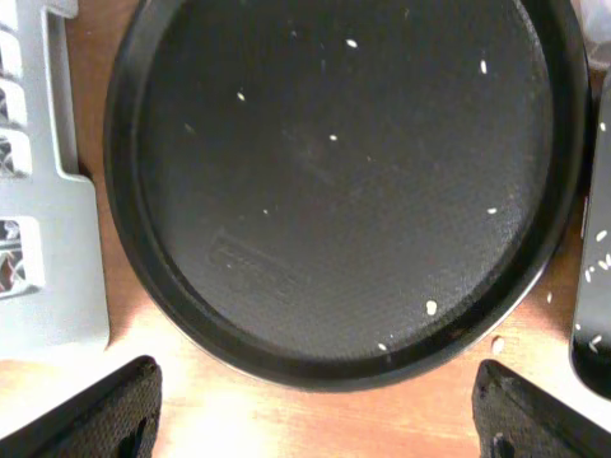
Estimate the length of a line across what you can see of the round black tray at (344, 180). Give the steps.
True span ≈ 35.2 cm
Edges: (110, 195), (573, 195)
Span in the image = 573 - 110 = 463 px
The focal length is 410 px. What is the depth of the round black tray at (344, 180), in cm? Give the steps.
Distance = focal length · true span / span in the image = 410 · 35.2 / 463 = 31.2 cm
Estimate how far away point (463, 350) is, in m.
0.261
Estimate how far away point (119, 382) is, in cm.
7.7
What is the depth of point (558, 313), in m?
0.257
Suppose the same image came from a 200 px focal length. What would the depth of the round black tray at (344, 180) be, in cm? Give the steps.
Distance = focal length · true span / span in the image = 200 · 35.2 / 463 = 15.2 cm
